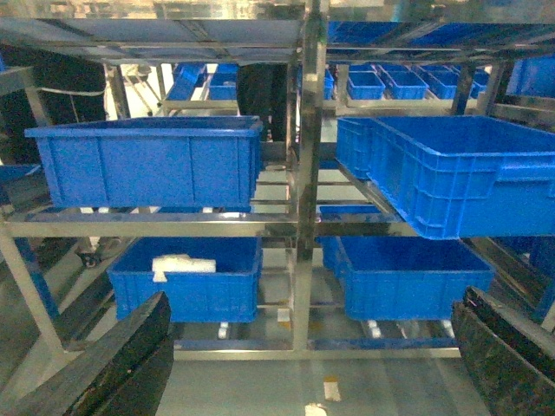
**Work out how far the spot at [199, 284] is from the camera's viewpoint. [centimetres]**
Looks like 98.4 cm.

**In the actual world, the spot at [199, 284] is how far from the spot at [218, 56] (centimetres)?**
Roughly 66.5 cm in a straight line.

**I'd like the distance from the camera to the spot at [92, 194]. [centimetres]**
It's 76.9 cm away.

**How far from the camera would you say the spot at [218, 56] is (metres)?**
About 1.028 m from the camera.

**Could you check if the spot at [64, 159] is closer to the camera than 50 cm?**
No.

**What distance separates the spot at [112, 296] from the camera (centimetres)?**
It's about 120.5 cm away.

